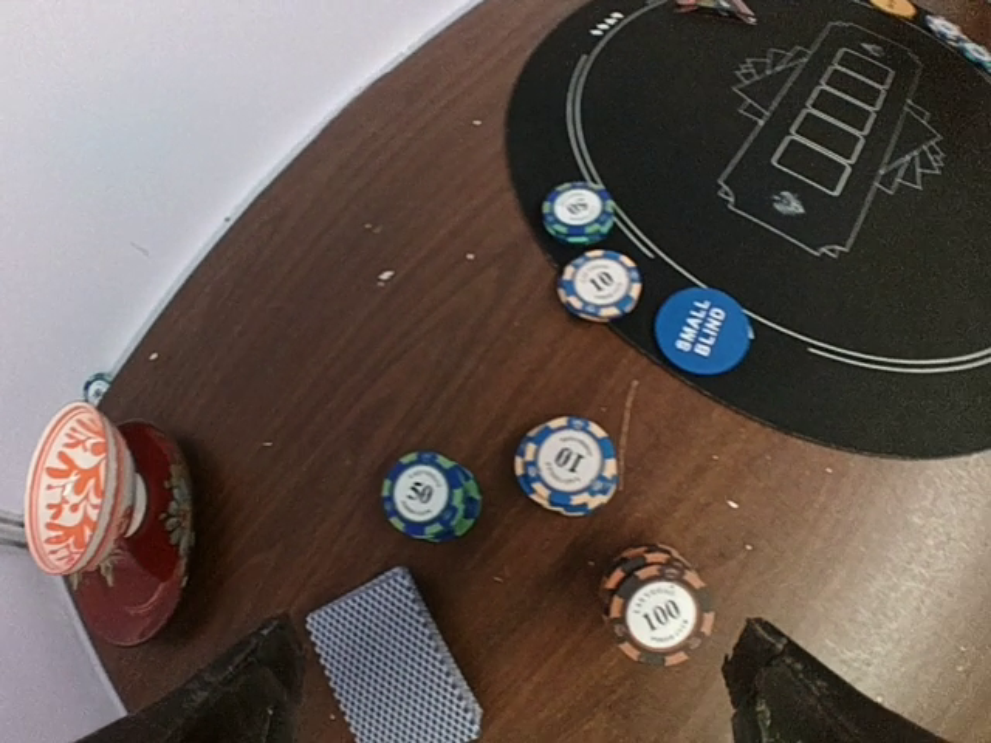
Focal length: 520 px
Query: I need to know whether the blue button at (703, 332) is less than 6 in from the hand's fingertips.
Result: No.
